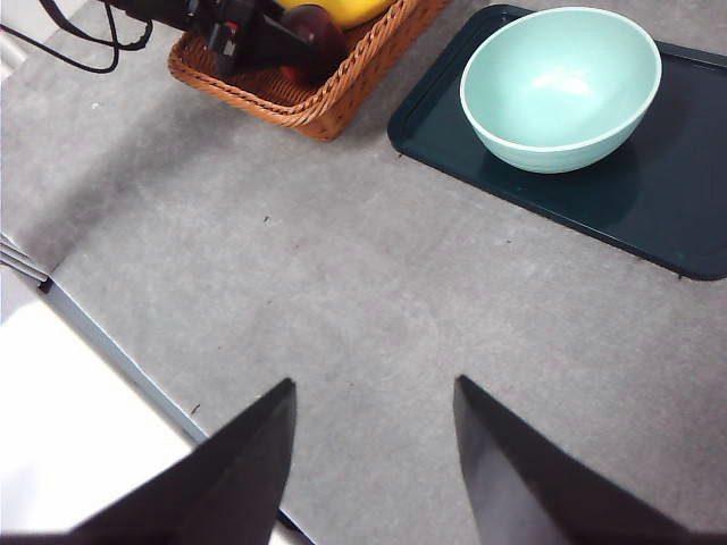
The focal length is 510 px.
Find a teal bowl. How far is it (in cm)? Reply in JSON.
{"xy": [561, 84], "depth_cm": 38.0}
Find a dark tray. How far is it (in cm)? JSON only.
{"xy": [652, 199], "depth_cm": 33.1}
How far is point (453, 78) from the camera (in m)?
0.429
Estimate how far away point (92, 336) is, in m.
0.431
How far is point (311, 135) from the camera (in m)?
0.434
